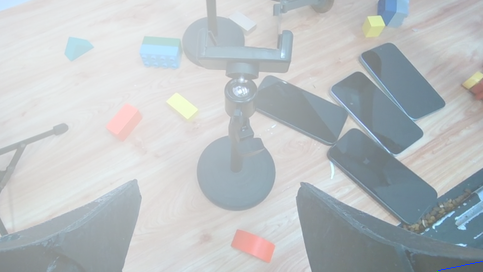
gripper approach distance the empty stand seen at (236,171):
13.6 cm.
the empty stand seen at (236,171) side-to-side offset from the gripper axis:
Right by 2.2 cm.
